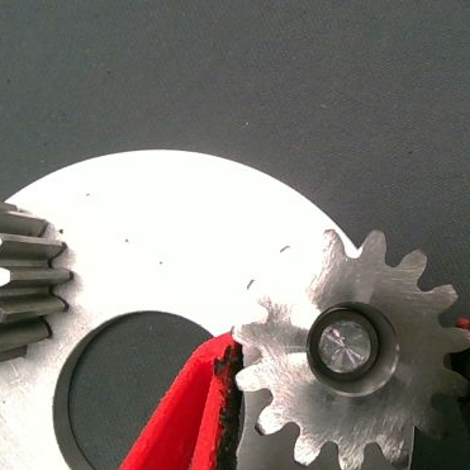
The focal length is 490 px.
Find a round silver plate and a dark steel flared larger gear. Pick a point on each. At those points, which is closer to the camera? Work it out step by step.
Round silver plate: at (155, 223), depth ≈ 13.0 cm
Dark steel flared larger gear: at (352, 362), depth ≈ 8.1 cm
Comparison: 8.1 < 13.0
Closer: dark steel flared larger gear
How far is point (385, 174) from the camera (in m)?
0.14
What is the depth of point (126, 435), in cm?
12.9
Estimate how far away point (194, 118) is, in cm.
14.0
